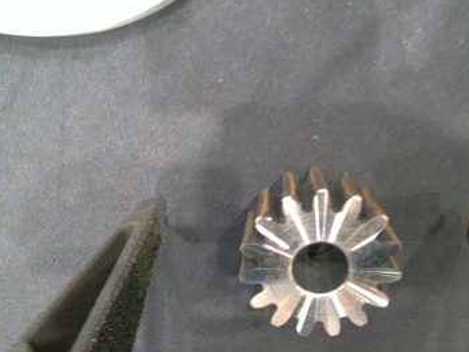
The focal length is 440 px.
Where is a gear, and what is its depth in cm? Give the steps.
Pixel: (302, 268)
Opposite edges: (241, 251), (396, 251)
Apparent size = 396 - 241 = 155 px
Real size ≈ 3.9 cm
Distance from the camera = focal length · real size / apparent size = 440 · 3.9 / 155 = 11.1 cm
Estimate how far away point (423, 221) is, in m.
0.133
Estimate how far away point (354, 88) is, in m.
0.118
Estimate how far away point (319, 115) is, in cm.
12.1
